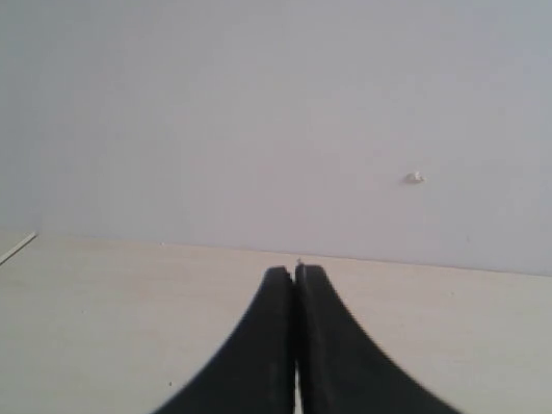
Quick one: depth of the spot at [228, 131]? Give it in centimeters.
64.6 cm
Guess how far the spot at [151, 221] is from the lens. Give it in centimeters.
71.4 cm
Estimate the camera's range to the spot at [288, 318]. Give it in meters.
0.094 m
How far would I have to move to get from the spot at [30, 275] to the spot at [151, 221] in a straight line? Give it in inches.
6.2 in
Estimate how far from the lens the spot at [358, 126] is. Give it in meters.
0.630 m
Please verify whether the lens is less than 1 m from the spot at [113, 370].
Yep
